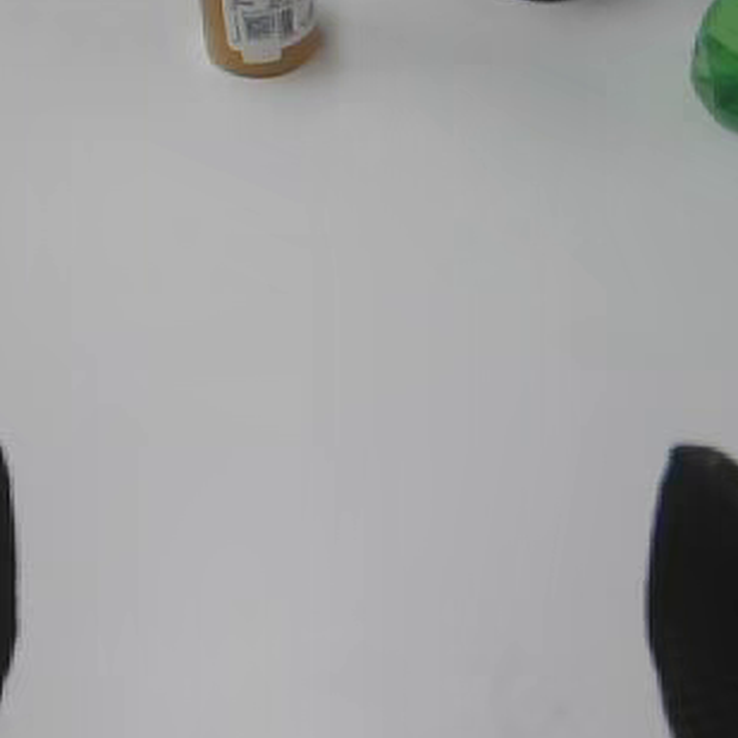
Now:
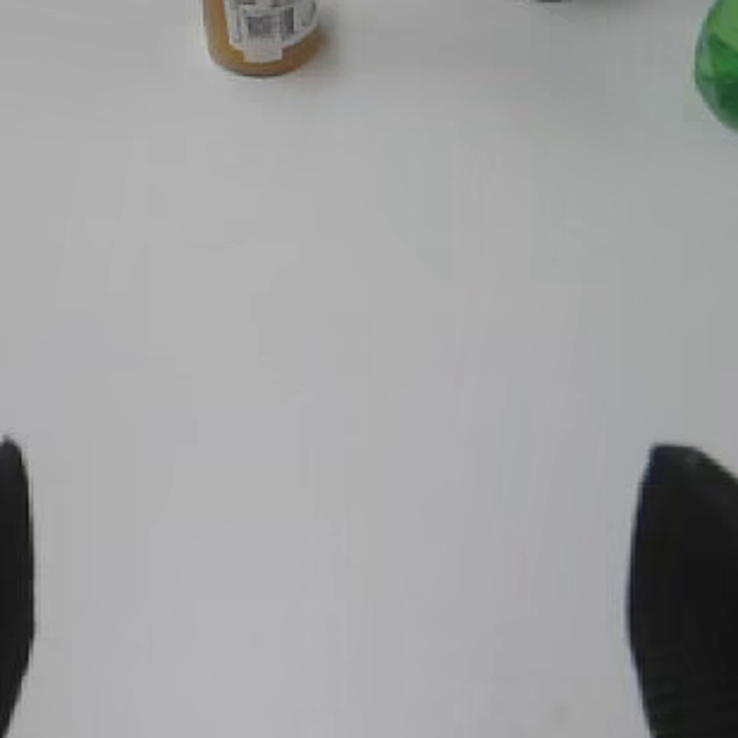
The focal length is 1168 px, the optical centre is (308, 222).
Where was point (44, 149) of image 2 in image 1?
[42, 149]
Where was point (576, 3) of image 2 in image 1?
[574, 3]
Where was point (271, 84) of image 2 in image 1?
[269, 85]
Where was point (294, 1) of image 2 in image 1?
[293, 1]
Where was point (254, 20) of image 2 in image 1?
[252, 21]
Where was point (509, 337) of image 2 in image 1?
[507, 337]
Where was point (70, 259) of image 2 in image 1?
[69, 258]
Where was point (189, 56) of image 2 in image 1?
[188, 56]
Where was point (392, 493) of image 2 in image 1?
[390, 492]
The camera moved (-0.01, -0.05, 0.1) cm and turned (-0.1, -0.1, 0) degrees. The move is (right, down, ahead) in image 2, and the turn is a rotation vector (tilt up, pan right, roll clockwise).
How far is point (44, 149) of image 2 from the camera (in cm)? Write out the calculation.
In image 1: (42, 149)
Lens distortion: small
Corrected for the turn = (42, 149) rotated by (0.1, 0.1, 0) degrees = (44, 147)
Disparity in y = 147 − 149 = -2 px, too small to triangulate
Depth ≈ 50.2 cm
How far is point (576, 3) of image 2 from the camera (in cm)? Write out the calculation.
In image 1: (574, 3)
Lens distortion: small
Corrected for the turn = (574, 3) rotated by (0.1, 0.1, 0) degrees = (576, 1)
Disparity in y = 1 − 3 = -2 px, too small to triangulate
Depth ≈ 57.3 cm
